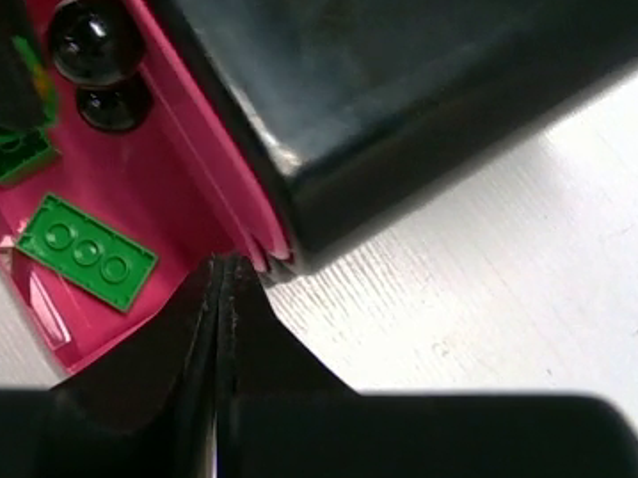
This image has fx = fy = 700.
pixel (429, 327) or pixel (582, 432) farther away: pixel (429, 327)
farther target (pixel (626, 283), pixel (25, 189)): pixel (626, 283)
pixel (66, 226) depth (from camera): 0.331 m
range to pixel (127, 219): 0.344 m
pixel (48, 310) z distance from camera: 0.333 m
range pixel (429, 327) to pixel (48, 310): 0.196 m
